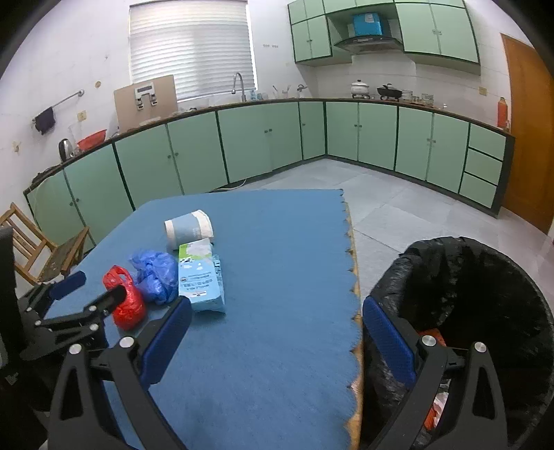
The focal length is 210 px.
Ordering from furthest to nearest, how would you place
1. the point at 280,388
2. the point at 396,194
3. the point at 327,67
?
the point at 327,67 > the point at 396,194 > the point at 280,388

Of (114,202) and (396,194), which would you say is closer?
(114,202)

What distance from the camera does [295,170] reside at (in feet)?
7.28

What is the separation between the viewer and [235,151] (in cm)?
178.8

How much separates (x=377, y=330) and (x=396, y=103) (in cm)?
223.1

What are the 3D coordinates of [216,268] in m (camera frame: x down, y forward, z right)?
(0.043, 0.262, -0.078)

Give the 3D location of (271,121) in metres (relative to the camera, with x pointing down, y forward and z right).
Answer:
(-1.113, 1.872, -0.058)

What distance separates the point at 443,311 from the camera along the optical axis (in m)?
0.26

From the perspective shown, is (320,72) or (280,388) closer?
(280,388)

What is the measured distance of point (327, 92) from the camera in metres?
2.56

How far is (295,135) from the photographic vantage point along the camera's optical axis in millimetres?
2129

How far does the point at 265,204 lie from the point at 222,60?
234.8cm

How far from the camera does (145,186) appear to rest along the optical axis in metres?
1.41

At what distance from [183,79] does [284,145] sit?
132.9 centimetres

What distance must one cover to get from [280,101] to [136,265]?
6.896 ft

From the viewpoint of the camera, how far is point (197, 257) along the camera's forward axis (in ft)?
0.88

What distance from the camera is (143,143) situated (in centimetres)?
125.6
